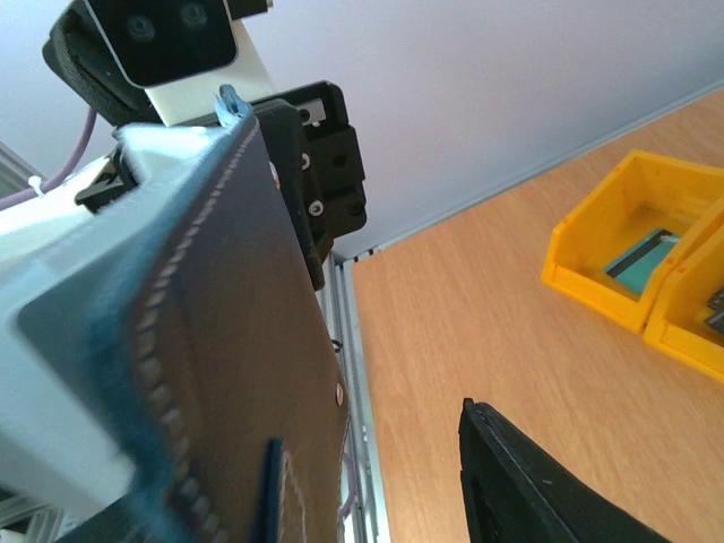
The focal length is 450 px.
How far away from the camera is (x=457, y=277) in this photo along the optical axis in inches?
24.40

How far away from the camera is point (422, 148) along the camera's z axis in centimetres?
69.8

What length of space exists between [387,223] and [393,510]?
47.0 centimetres

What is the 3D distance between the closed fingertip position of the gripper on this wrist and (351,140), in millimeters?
145

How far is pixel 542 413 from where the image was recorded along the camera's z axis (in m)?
0.452

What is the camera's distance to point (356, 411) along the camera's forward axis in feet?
1.849

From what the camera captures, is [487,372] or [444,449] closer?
[444,449]

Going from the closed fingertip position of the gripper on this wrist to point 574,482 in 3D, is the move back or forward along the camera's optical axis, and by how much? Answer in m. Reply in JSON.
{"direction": "back", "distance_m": 0.035}

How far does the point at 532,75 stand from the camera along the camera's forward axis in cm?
63.5

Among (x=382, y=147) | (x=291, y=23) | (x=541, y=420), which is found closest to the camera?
(x=541, y=420)

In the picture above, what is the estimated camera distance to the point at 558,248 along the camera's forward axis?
1.616ft

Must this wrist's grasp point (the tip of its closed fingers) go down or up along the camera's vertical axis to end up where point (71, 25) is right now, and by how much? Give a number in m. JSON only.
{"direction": "up", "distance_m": 0.148}

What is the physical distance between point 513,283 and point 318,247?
1.464 ft

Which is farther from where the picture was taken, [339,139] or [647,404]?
[647,404]

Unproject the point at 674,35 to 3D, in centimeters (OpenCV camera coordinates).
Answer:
(44.4, -32.6, 61.8)

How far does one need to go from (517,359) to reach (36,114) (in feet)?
2.285

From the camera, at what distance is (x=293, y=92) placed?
0.639 feet

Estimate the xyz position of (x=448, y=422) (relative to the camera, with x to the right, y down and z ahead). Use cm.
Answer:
(10.0, 17.2, 49.5)

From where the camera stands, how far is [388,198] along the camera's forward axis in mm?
757

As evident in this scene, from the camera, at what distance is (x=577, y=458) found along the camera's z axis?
412mm

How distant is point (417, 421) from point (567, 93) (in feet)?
1.713

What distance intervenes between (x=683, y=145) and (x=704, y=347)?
1.067 ft

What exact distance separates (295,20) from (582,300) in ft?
1.558

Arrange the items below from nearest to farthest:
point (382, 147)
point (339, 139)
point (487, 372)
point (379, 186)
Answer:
1. point (339, 139)
2. point (487, 372)
3. point (382, 147)
4. point (379, 186)

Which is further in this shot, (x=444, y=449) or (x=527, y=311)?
(x=527, y=311)

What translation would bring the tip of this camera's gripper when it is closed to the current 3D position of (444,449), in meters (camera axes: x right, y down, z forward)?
(0.091, 0.162, 0.383)

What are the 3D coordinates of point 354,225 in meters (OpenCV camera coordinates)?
(-0.002, -0.021, 0.218)
